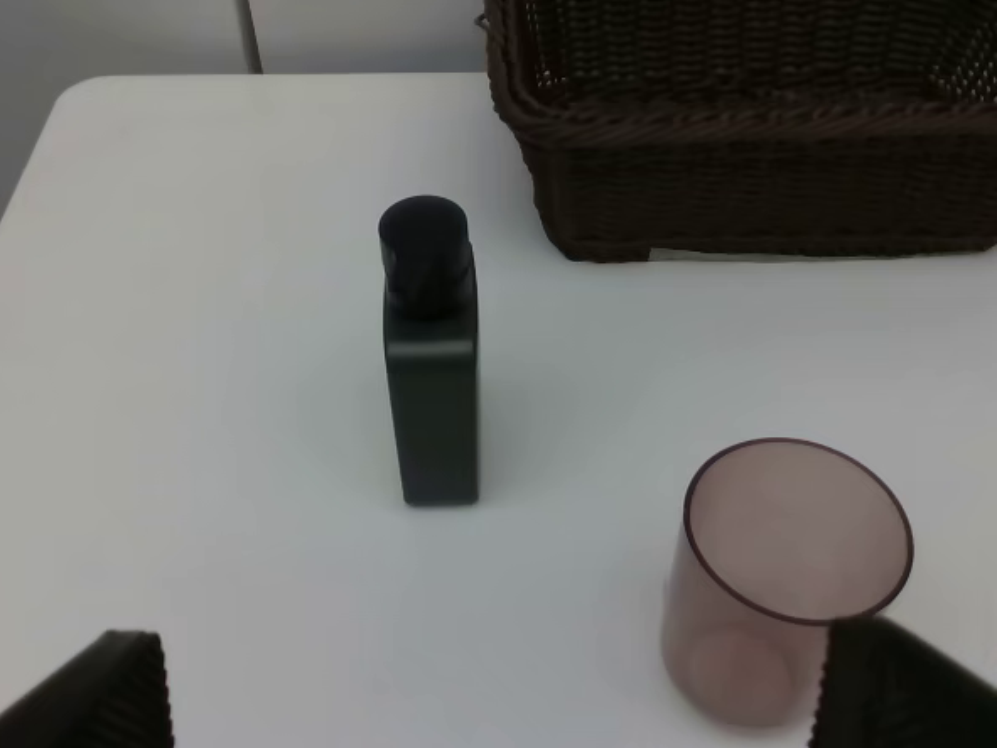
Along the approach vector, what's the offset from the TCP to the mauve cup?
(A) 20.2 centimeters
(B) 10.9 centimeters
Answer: A
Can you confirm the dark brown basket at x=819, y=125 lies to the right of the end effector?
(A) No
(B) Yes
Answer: B
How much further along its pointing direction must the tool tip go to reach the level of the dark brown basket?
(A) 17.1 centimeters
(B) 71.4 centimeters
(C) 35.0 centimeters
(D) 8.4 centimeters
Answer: C
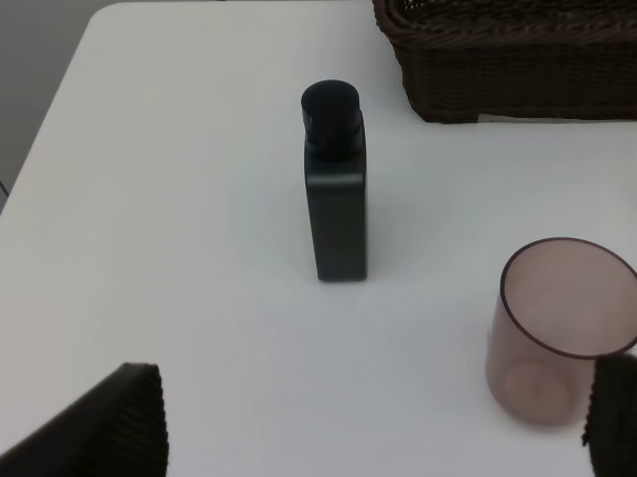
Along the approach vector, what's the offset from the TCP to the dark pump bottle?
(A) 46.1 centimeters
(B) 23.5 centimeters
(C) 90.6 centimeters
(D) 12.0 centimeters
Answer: B
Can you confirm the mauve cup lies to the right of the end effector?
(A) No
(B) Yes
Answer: B
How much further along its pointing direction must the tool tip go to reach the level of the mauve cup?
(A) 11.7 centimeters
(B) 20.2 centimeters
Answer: B
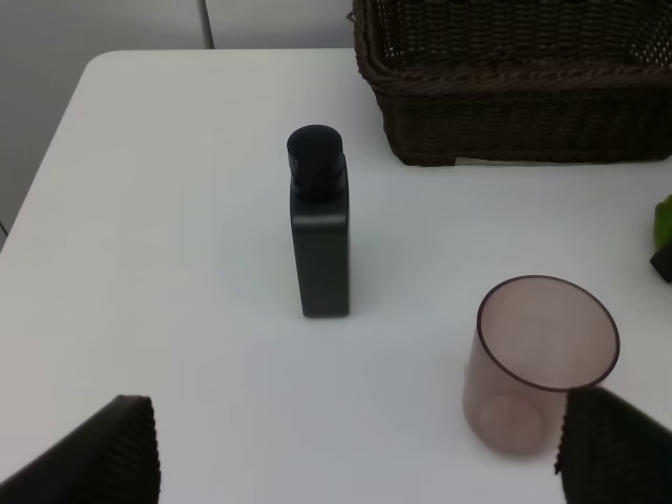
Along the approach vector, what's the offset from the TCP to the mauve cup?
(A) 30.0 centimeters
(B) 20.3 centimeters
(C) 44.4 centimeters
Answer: B
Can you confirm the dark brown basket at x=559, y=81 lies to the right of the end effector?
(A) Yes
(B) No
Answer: A
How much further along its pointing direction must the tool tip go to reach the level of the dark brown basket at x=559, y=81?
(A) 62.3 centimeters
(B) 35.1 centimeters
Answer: B
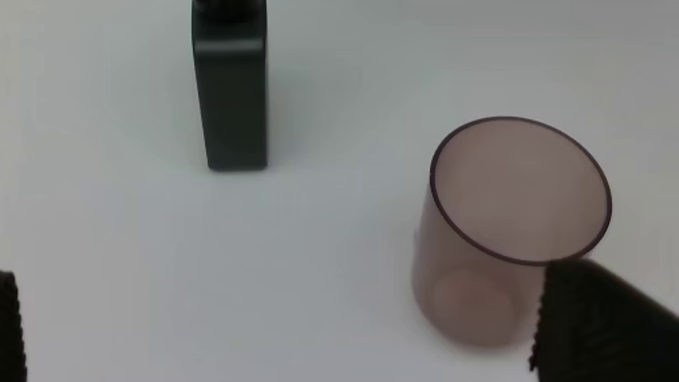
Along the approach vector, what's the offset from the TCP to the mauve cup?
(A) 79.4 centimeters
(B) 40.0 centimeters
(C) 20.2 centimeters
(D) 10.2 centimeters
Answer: C
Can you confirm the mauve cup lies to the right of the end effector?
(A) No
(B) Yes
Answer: B
